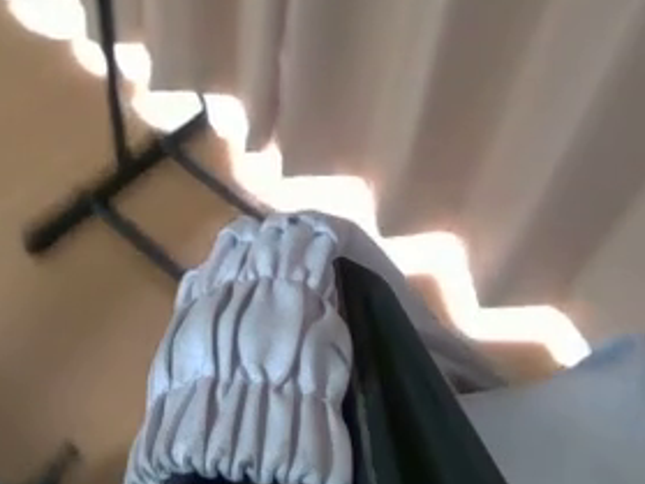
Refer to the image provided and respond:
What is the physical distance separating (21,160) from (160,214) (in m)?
0.259

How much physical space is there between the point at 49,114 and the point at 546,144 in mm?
829

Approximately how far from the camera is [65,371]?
101.7 cm

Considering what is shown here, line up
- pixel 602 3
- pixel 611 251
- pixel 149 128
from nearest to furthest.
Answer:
pixel 602 3, pixel 611 251, pixel 149 128

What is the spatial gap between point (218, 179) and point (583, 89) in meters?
0.612

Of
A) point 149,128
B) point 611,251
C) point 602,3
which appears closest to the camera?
point 602,3

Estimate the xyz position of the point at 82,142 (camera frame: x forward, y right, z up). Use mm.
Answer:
(1250, -403, 166)

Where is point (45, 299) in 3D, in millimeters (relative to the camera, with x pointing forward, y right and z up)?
(1079, -410, -85)

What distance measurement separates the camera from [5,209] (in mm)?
1165

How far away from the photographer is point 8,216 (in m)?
1.156

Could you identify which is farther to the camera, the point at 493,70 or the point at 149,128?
the point at 149,128

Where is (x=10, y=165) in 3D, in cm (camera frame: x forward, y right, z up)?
(121.4, -51.3, 12.6)

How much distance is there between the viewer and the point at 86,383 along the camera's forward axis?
1011 mm

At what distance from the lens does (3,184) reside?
46.91 inches

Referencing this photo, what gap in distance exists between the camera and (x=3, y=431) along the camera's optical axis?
0.959m

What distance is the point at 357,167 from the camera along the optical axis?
110.6cm

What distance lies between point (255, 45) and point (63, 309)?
463mm

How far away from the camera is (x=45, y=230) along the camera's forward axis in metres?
1.128

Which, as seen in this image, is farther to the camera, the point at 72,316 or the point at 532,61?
the point at 72,316

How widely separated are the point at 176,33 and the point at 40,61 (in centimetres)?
33.1

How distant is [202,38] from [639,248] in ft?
2.248

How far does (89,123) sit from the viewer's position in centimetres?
127.2
